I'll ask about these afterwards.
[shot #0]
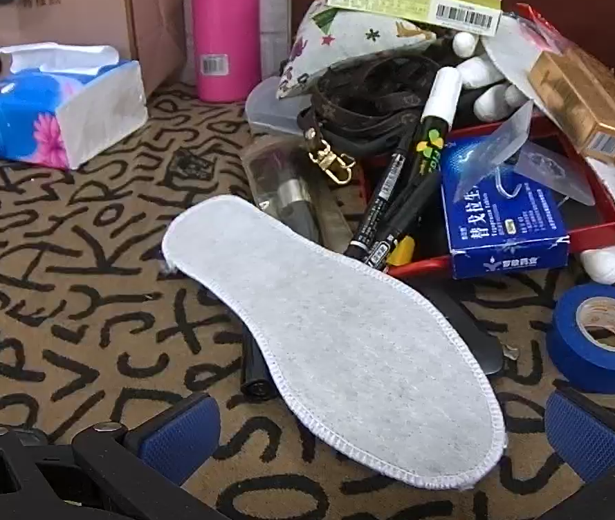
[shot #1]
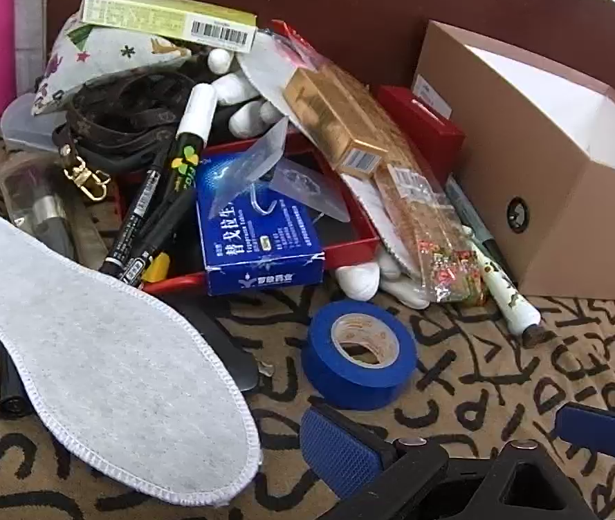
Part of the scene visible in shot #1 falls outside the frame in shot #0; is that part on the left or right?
right
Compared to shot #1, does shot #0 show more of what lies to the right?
no
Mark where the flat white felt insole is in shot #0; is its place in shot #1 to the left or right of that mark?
left
